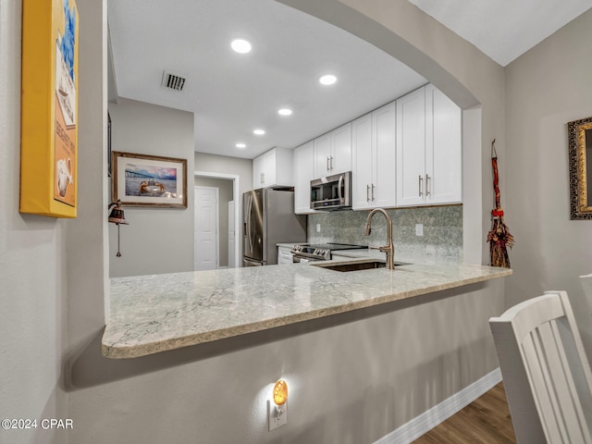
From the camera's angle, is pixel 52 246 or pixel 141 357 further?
pixel 141 357

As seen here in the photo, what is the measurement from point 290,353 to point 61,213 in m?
0.90

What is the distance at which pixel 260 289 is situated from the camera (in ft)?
4.13

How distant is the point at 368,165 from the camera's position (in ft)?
10.2

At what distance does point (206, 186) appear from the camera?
6688mm

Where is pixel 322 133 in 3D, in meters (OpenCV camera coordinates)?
(0.35, -1.17, 3.83)

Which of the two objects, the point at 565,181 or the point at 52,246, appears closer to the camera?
the point at 52,246

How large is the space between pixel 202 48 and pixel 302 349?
202 cm

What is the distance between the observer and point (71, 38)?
0.67 meters

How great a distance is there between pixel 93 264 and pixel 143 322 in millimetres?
224

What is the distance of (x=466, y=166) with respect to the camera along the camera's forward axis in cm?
212

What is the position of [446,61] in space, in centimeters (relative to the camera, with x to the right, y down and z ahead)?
(93, -100, 180)

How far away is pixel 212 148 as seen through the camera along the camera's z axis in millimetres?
4566

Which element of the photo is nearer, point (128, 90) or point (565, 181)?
point (565, 181)

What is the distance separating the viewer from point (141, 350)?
0.72 meters

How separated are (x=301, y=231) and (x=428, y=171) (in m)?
2.53

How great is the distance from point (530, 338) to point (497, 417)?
4.90ft

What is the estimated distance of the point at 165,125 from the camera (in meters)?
3.03

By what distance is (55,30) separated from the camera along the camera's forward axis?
533mm

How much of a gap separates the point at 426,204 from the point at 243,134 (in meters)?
2.50

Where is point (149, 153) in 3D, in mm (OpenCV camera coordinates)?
(-1495, -703, 2949)

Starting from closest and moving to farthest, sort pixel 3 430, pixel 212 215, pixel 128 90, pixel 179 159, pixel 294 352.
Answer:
pixel 3 430 < pixel 294 352 < pixel 128 90 < pixel 179 159 < pixel 212 215

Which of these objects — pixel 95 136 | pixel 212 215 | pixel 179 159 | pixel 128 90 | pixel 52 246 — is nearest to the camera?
pixel 52 246
